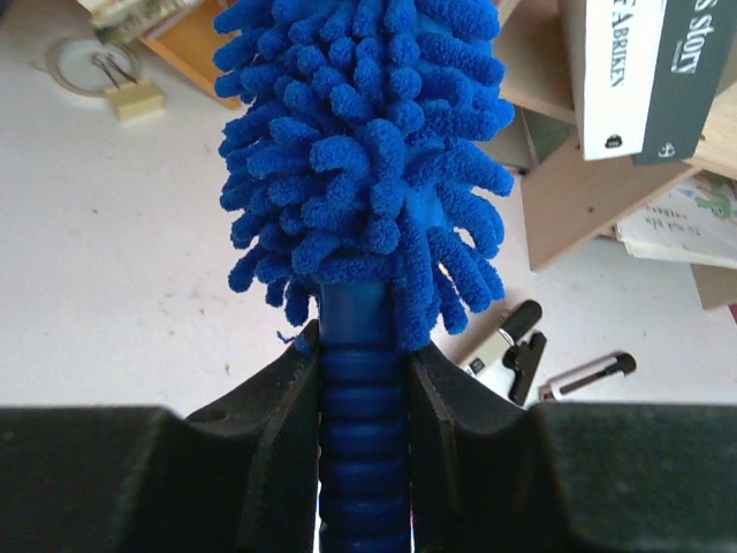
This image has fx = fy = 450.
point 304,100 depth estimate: 0.111 metres
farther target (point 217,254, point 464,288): Point 217,254
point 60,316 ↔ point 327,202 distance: 0.404 metres
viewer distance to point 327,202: 0.107 metres
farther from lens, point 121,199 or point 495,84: Point 121,199
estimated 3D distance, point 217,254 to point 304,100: 0.394 metres
